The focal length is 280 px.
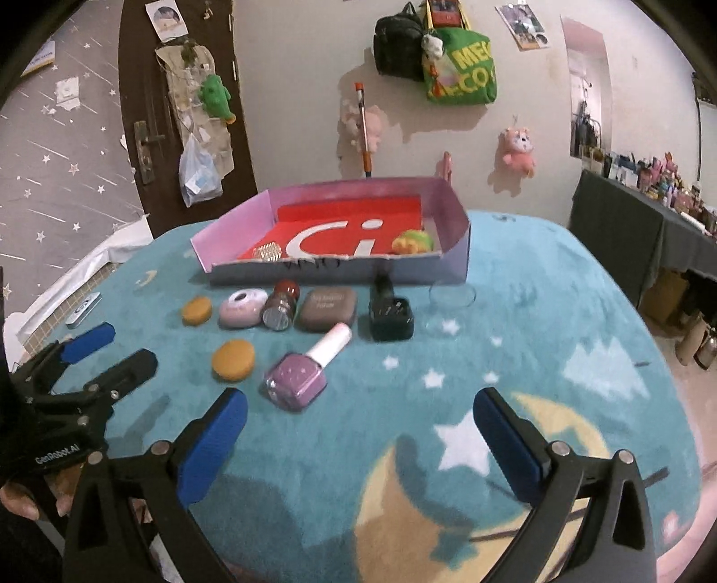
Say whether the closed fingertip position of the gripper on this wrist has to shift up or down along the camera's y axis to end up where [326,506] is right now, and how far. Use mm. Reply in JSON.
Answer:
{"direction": "down", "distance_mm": 69}

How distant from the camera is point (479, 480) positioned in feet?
0.394

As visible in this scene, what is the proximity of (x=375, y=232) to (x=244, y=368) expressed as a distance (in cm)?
27.2

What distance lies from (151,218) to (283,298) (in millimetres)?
925

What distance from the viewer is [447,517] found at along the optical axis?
108mm

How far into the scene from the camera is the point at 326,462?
142 millimetres

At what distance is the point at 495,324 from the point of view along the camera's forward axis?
217 mm

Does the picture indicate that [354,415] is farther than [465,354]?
No

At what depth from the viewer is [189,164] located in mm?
820

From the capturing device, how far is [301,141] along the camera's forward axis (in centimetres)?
121.7

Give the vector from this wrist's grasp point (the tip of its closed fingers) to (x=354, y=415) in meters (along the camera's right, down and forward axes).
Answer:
(-0.004, 0.030, 0.038)

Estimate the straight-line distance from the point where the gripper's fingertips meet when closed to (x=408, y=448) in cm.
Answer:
5.4

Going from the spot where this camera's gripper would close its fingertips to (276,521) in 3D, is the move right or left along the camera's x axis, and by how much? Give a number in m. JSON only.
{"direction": "left", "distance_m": 0.046}

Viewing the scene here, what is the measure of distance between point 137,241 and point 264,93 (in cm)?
102.9

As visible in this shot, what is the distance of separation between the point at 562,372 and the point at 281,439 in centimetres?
20.7

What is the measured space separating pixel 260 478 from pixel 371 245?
0.977 feet

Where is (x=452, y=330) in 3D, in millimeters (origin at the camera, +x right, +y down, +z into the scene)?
(77, 16, 217)

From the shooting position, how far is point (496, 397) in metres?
0.094

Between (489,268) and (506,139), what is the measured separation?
1139 mm

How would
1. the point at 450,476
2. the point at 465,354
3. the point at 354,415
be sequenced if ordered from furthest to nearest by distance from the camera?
the point at 465,354
the point at 354,415
the point at 450,476

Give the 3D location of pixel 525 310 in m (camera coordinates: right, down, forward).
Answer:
(0.156, -0.001, 0.225)

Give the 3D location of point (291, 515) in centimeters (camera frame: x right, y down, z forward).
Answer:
(-3.6, 11.1, 11.6)

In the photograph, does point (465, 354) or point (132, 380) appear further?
point (465, 354)

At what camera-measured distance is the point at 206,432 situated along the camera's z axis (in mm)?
75

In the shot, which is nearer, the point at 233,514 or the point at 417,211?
the point at 233,514

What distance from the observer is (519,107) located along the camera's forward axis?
2.850 ft

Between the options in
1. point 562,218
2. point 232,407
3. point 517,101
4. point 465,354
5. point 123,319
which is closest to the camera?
point 232,407
